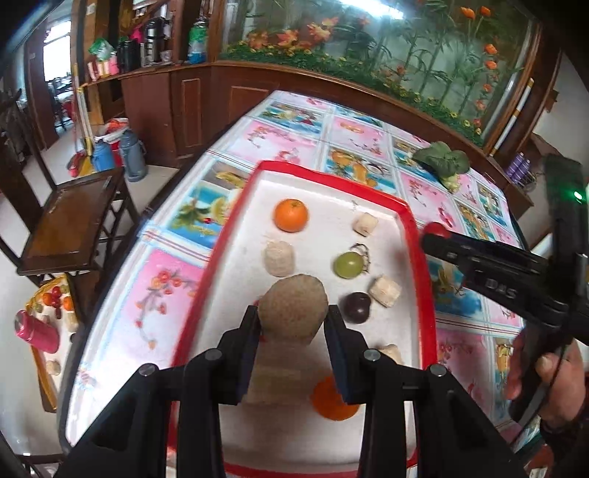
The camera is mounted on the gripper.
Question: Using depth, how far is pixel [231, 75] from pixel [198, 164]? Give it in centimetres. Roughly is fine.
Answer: Taking depth into account, pixel [231, 75] and pixel [198, 164] are 112 centimetres apart.

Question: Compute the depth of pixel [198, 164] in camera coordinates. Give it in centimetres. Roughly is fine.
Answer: Seen from the camera, pixel [198, 164] lies at a depth of 25 centimetres.

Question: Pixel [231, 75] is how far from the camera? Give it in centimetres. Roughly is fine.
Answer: From the viewpoint of this photo, pixel [231, 75] is 93 centimetres away.

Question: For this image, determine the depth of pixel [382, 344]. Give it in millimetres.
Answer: Pixel [382, 344] is at a depth of 179 millimetres.

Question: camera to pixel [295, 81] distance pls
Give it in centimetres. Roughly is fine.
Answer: The camera sees pixel [295, 81] at a depth of 94 centimetres.

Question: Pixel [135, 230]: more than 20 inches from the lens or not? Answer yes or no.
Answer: no

